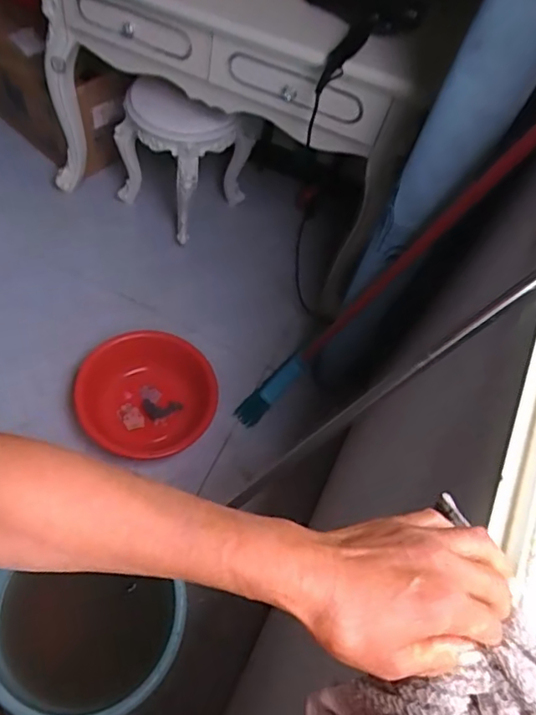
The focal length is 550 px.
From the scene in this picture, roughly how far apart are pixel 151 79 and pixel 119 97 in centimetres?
29.3

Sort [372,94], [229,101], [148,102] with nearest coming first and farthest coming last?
1. [372,94]
2. [229,101]
3. [148,102]

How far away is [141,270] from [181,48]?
650 mm

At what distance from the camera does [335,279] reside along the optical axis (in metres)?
1.53

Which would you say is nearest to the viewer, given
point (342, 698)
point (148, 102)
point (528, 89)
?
point (342, 698)

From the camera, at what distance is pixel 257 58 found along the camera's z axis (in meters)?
1.11

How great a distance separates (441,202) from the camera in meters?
0.96

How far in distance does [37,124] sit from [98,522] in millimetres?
1764

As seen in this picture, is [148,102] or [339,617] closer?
[339,617]

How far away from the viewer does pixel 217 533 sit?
32.8 centimetres

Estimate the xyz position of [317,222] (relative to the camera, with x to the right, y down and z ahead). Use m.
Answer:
(0.142, -0.421, 1.737)

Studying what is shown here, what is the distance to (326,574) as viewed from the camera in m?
0.33

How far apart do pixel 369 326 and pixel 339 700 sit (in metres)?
0.87

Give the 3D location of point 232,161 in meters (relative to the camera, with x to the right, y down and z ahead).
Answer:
(-0.120, -0.632, 1.765)

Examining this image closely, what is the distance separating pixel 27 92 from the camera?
158.9 centimetres

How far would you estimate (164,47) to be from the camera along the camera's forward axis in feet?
3.88

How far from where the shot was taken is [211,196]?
1.84 m

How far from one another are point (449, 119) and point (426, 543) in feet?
2.37

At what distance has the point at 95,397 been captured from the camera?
1.40m

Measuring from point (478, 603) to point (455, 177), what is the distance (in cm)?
74.5

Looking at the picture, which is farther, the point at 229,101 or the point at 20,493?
the point at 229,101

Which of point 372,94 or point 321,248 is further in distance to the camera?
point 321,248

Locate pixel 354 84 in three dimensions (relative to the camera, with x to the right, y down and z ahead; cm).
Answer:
(15.7, -51.7, 106.3)
